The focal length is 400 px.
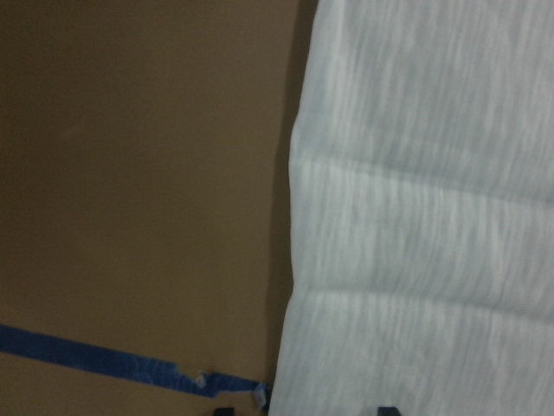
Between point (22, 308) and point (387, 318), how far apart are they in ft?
0.421

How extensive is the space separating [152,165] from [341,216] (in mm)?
67

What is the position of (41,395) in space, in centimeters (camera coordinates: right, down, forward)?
(-8.4, 6.6, 14.2)

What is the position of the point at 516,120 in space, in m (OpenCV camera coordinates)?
(0.084, -0.032, 0.142)

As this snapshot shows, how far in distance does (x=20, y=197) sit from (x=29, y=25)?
0.057 metres

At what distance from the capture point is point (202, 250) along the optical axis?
14.1 centimetres

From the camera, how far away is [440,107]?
0.140 m

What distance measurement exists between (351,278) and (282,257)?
25mm

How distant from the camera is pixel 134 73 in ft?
0.441

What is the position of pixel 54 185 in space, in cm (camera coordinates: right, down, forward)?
(-7.5, -0.9, 13.6)

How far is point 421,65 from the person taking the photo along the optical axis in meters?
0.139

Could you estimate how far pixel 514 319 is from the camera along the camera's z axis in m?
0.150

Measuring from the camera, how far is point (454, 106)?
5.53 inches

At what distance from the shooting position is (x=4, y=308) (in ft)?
0.456

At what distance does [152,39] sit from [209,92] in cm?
2.5

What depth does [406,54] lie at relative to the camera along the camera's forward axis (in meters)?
0.138

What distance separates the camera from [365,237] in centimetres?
14.2
